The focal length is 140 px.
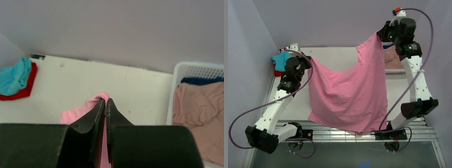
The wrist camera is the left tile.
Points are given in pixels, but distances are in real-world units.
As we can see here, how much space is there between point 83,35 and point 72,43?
0.106m

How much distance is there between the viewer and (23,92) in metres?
0.705

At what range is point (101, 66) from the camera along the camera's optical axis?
0.720m

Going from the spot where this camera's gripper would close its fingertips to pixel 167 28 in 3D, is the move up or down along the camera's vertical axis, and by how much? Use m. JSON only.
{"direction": "up", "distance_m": 0.197}

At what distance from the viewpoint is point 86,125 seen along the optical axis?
76mm

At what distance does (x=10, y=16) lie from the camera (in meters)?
0.612

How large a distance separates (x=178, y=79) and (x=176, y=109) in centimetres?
14.9

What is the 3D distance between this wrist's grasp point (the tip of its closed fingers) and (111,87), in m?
0.499

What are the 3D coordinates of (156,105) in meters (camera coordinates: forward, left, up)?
(0.564, -0.184, -0.080)

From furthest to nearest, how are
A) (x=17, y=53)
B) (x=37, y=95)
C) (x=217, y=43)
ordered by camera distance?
(x=17, y=53) > (x=37, y=95) > (x=217, y=43)

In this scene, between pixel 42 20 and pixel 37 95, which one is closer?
pixel 42 20

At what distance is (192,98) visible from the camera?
474 millimetres

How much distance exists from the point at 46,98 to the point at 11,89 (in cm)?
18.4

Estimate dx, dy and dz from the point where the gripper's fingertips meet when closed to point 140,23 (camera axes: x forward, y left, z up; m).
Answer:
(0.292, -0.098, 0.220)

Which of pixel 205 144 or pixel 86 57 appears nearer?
pixel 205 144

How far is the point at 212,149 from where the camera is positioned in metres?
0.417

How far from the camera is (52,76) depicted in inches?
29.79

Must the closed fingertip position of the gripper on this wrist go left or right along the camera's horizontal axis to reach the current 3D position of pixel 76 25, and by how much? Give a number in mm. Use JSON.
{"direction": "left", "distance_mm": 137}

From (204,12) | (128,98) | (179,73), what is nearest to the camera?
(204,12)

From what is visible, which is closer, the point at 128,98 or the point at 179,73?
the point at 179,73

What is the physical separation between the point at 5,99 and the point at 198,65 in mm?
935

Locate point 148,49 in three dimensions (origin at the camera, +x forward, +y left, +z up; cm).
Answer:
(53.5, -14.3, 14.4)

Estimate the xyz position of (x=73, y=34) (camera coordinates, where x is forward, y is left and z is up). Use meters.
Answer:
(0.597, 0.168, 0.226)

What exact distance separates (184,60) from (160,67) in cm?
11.2

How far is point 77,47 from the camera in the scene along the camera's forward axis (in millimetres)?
679

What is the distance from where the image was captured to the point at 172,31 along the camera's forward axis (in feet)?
1.414

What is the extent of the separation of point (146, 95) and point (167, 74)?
0.454 feet
